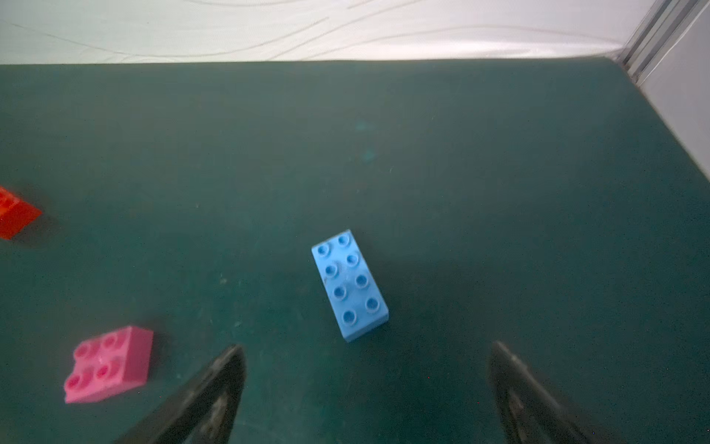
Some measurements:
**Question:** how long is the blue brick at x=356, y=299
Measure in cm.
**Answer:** 6.7 centimeters

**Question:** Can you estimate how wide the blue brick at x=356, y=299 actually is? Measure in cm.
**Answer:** 3.2 centimeters

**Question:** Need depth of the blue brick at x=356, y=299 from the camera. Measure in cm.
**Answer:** 16.6 centimeters

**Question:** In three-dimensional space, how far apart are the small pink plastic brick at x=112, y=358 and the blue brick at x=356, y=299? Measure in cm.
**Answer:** 16.3 centimeters

